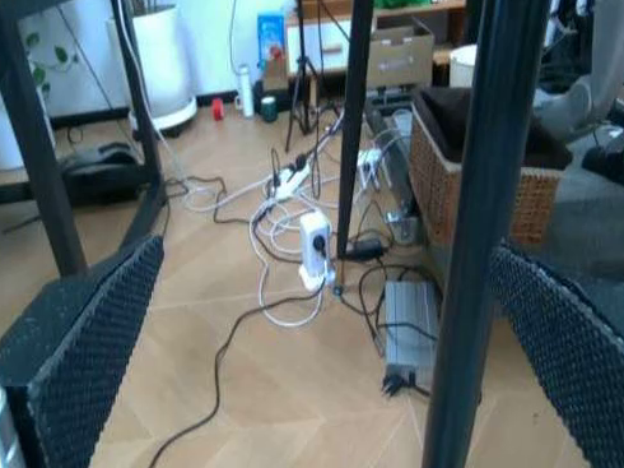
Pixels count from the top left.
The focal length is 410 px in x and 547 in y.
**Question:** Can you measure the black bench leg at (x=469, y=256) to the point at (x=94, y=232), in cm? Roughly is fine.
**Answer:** 159cm.

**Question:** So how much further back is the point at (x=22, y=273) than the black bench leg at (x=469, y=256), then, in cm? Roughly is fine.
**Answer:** 107cm.

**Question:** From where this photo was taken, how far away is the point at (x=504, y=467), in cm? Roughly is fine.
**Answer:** 83cm.

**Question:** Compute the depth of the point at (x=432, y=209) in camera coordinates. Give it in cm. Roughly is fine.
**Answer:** 114cm.

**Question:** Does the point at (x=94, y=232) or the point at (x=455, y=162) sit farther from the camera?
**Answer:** The point at (x=94, y=232).

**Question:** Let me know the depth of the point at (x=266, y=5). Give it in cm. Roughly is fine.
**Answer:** 248cm.

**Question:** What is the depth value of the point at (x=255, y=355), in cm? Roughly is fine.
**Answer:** 108cm.

